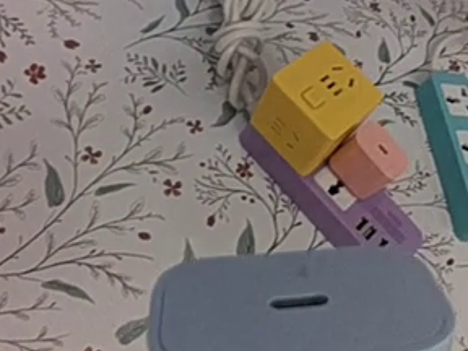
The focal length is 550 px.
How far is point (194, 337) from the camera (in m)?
0.068
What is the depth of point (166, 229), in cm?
36.9
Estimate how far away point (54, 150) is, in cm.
36.2
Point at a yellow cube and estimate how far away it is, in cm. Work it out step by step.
Pixel: (317, 96)
Edge pixels: (272, 145), (353, 65)
Apparent span = √((353 − 272)² + (145 − 65)²) = 114 px
Actual span ≈ 8.0 cm
Depth = focal length × actual span ÷ apparent span = 550 × 8.0 ÷ 114 = 38.6 cm
